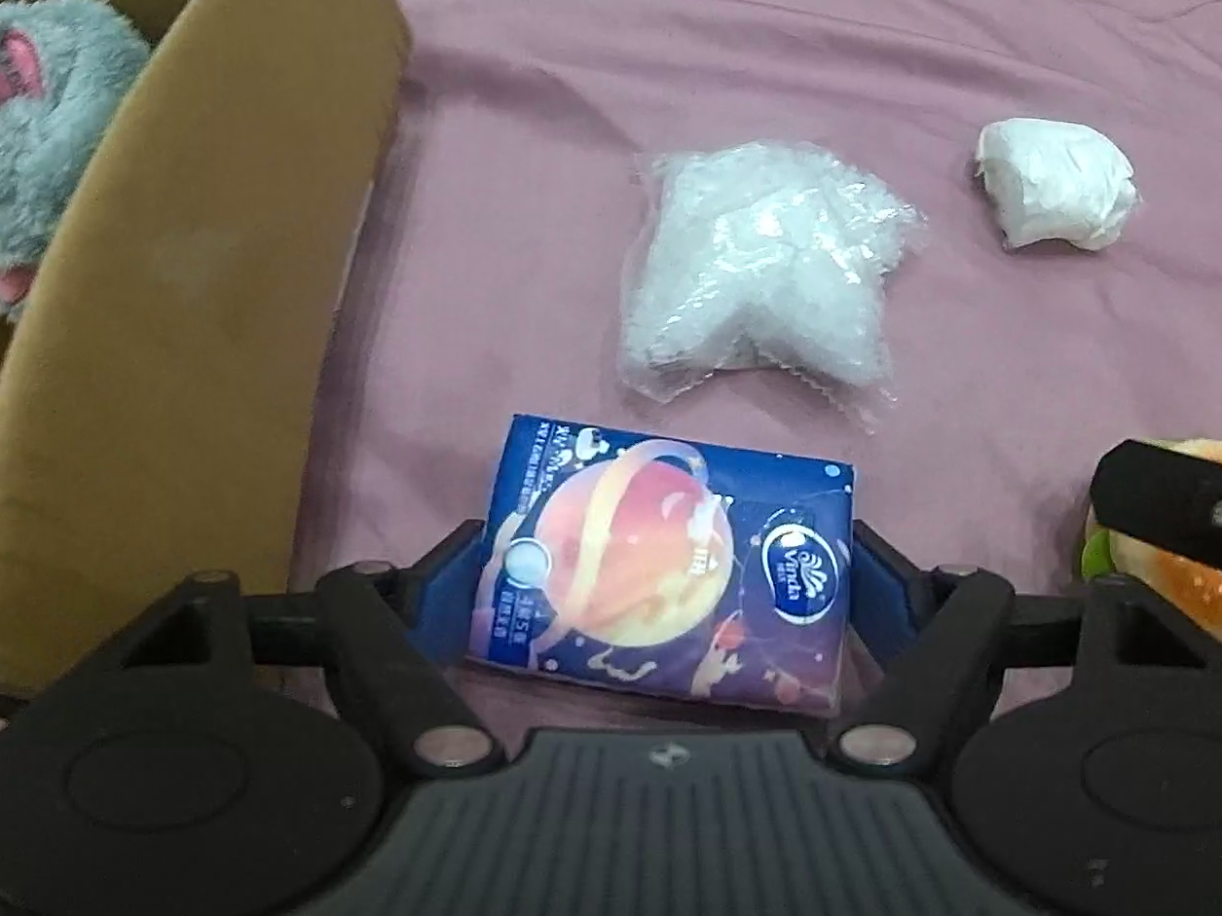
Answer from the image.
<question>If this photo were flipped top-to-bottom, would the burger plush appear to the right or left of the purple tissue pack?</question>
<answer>right</answer>
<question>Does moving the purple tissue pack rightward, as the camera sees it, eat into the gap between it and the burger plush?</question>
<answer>yes</answer>
